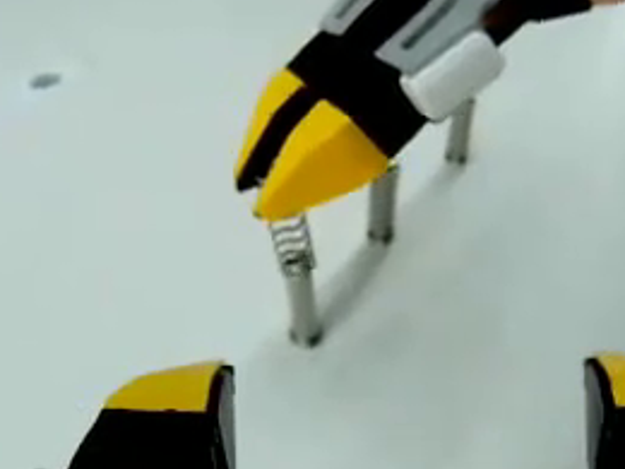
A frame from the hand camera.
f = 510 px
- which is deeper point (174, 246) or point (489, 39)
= point (174, 246)
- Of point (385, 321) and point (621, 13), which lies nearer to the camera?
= point (385, 321)
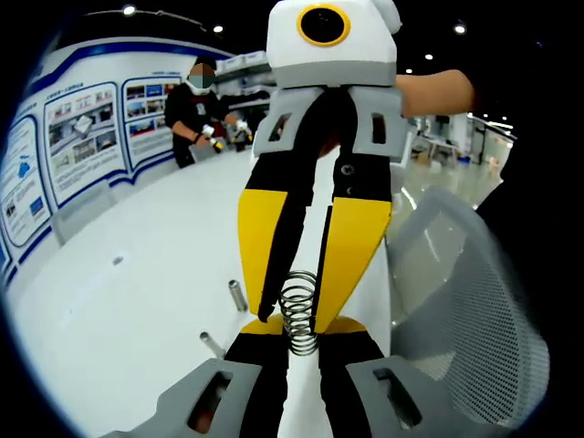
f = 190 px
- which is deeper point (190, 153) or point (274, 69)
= point (190, 153)
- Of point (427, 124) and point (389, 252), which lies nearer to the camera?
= point (389, 252)
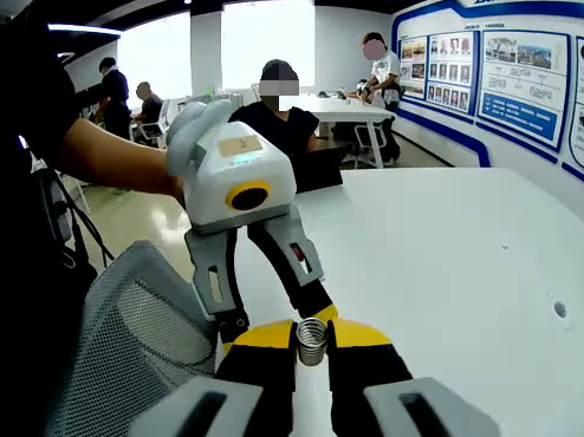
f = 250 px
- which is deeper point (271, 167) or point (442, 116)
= point (442, 116)
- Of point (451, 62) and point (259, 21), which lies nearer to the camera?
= point (451, 62)
